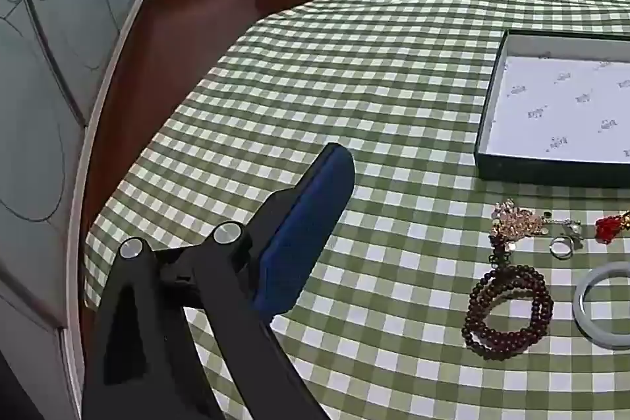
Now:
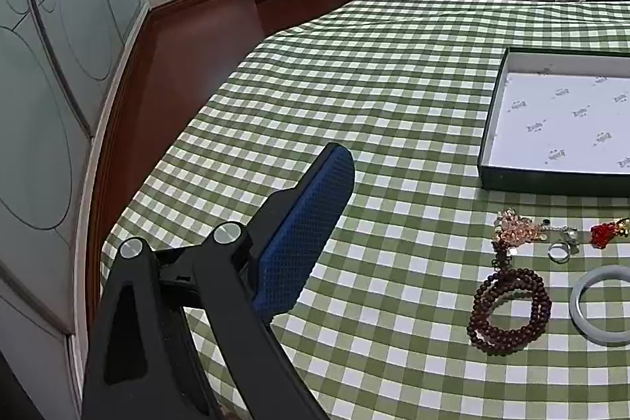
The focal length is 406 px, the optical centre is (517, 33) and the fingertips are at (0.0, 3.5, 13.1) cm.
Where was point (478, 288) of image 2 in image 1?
[474, 286]
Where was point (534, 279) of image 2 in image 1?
[535, 277]
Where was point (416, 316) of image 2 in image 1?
[407, 316]
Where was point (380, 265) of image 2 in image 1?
[369, 260]
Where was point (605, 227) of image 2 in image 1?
[610, 220]
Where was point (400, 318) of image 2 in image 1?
[390, 318]
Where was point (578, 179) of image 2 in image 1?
[581, 168]
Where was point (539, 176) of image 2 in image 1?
[540, 165]
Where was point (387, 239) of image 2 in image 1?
[377, 231]
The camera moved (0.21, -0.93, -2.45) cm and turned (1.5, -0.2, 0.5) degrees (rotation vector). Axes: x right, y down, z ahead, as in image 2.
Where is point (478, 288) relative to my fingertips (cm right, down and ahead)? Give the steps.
Same point in image 1: (474, 286)
Lens distortion: too large to triangulate
Depth ≈ 26.7 cm
Right of the camera ≈ -3.0 cm
Down from the camera ≈ 19.7 cm
Offset = (right, down, depth) - fingertips = (-3.0, 19.7, 26.7) - (0.0, 3.5, 13.1) = (-3.0, 16.2, 13.6) cm
If I closed now, would that point be between the fingertips? no
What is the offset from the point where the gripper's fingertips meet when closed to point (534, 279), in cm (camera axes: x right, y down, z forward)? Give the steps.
Same point in image 1: (535, 277)
Lens distortion: too large to triangulate
Depth ≈ 27.6 cm
Right of the camera ≈ 1.4 cm
Down from the camera ≈ 19.3 cm
Offset = (right, down, depth) - fingertips = (1.4, 19.3, 27.6) - (0.0, 3.5, 13.1) = (1.4, 15.8, 14.5) cm
If I closed now, would that point be between the fingertips? no
